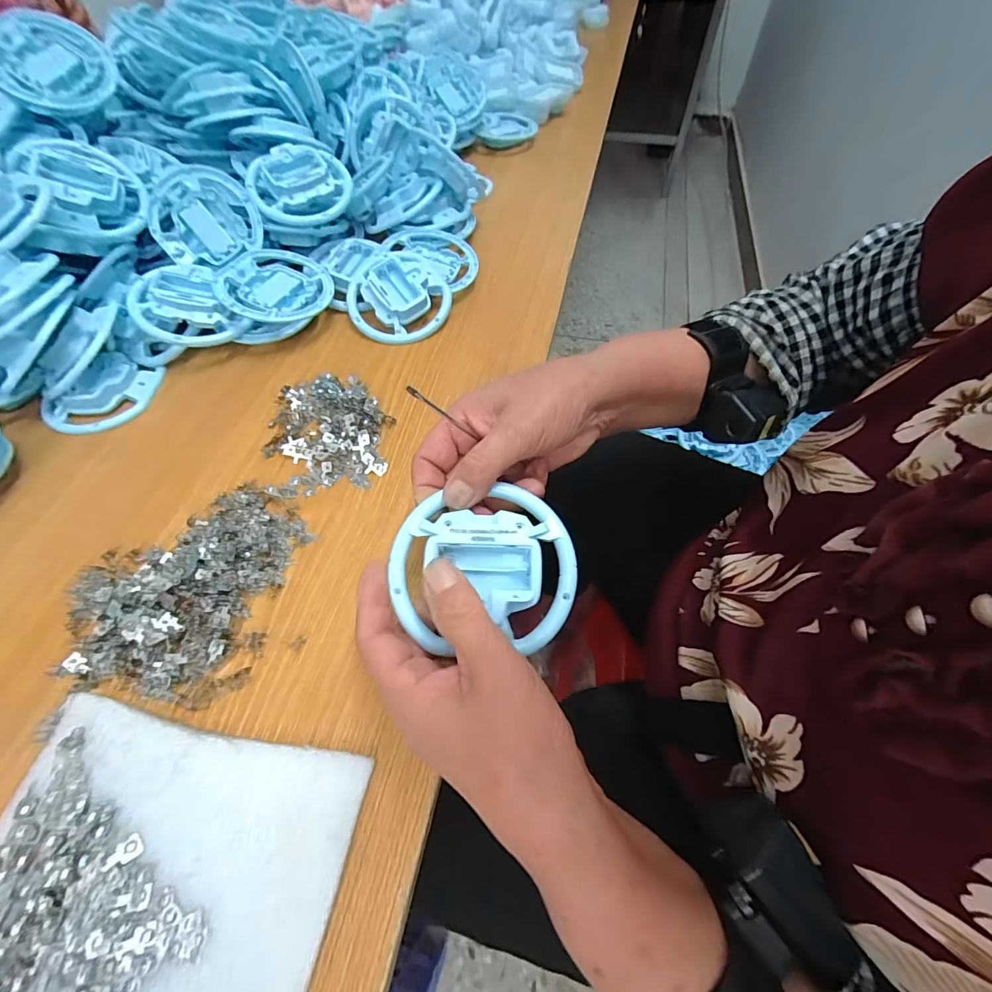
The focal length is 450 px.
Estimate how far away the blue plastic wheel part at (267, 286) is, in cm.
43.5
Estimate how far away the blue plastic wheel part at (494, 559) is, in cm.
25.1
